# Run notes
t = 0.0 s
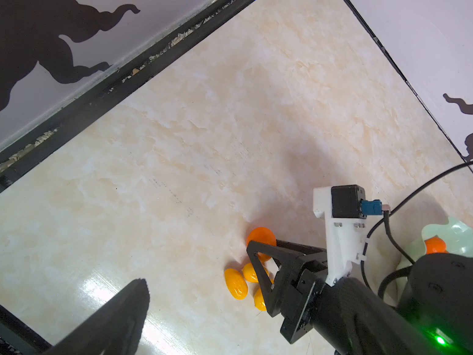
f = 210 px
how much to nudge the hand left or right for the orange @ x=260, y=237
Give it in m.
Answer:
0.026 meters right
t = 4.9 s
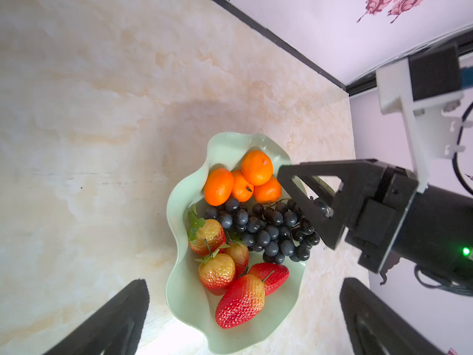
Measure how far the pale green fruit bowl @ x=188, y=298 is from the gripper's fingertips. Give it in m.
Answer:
0.124 meters
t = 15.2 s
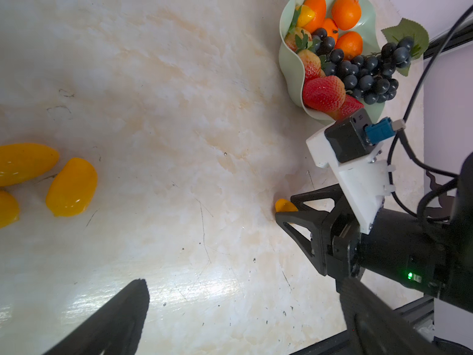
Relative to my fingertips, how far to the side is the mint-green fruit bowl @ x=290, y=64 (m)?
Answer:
0.058 meters right
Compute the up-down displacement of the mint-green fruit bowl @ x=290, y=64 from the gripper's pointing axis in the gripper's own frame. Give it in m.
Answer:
0.086 meters up
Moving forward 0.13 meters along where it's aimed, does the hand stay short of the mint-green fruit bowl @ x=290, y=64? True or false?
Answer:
true
